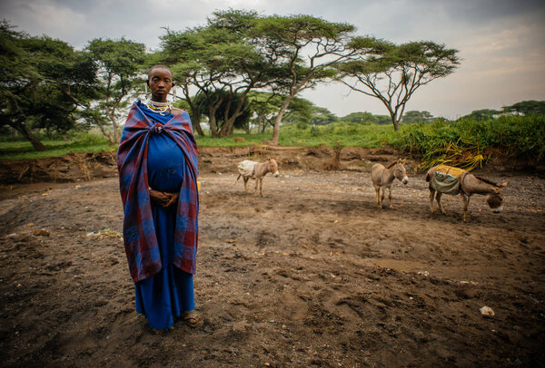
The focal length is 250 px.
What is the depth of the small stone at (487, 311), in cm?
263.7
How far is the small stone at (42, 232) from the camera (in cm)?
483.2
